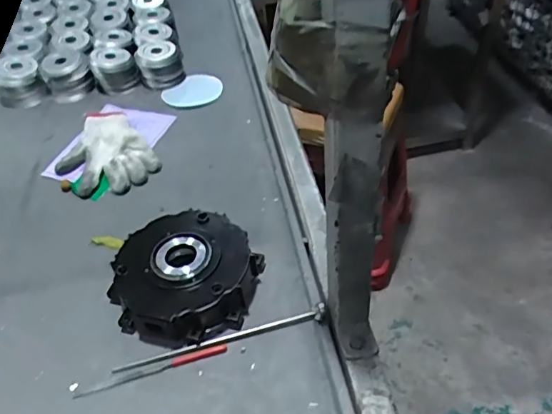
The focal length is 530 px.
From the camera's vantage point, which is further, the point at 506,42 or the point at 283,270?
the point at 506,42

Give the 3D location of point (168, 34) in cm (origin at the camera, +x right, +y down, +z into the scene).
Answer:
(-20.9, -33.4, 103.4)

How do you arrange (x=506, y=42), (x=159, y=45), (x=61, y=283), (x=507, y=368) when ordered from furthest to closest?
(x=506, y=42), (x=507, y=368), (x=159, y=45), (x=61, y=283)

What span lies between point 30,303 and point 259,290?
0.299m

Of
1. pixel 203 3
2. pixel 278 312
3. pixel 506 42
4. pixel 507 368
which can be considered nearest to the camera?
pixel 278 312

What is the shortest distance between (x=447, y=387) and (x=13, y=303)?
3.586 feet

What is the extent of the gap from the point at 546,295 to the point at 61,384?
139.7 centimetres

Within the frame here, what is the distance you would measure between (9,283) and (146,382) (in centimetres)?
26.6

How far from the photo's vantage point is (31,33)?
112.1 centimetres

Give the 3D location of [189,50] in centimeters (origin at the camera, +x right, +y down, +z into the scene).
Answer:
(-18.3, -33.2, 113.3)

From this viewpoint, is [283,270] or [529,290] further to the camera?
[529,290]

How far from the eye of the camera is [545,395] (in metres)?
1.353

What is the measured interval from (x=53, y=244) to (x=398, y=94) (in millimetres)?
1003

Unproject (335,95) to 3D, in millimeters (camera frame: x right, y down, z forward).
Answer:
(44, -81, 390)

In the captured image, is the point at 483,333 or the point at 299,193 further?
the point at 483,333

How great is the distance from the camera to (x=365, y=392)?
561mm

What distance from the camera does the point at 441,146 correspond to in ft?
6.386

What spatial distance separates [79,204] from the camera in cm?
80.6

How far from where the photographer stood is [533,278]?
1597 mm

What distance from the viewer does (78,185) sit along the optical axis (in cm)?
82.9

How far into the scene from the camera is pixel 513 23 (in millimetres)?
2079

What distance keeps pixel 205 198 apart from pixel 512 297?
112.9 centimetres

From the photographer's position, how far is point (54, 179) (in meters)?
0.842
